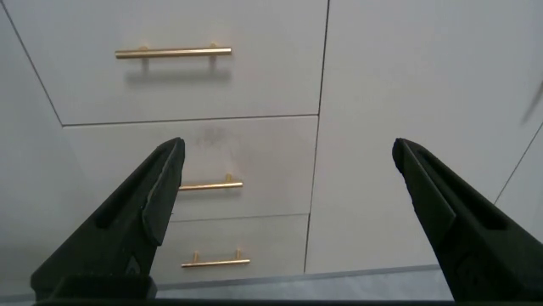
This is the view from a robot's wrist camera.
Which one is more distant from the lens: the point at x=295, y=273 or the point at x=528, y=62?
point at x=295, y=273
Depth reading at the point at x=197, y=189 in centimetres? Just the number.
50.2
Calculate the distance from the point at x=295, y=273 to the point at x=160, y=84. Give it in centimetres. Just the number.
57.5
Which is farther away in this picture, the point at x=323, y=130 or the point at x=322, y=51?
point at x=323, y=130
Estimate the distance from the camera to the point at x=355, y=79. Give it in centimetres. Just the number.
42.0
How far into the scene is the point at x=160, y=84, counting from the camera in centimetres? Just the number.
39.7
